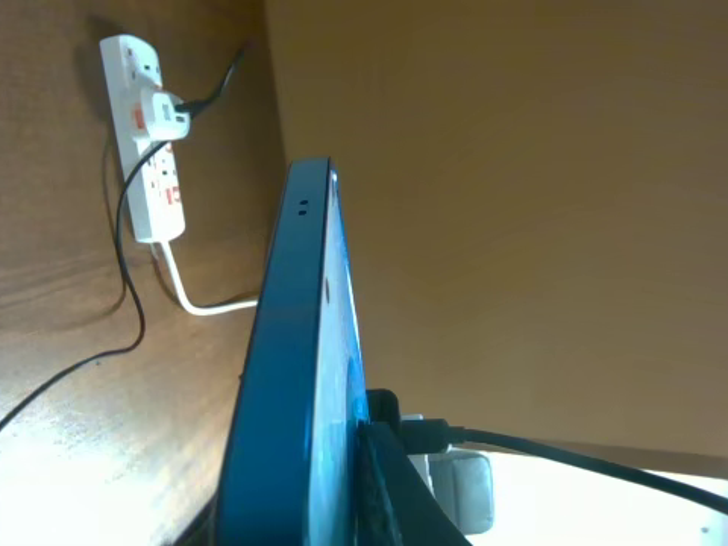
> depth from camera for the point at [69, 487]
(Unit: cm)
41.4 cm
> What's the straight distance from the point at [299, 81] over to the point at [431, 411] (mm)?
626 mm
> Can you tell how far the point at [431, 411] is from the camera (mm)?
873 mm
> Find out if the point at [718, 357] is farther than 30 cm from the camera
yes
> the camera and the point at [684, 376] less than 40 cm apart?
no
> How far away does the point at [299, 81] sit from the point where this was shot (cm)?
86.0 cm
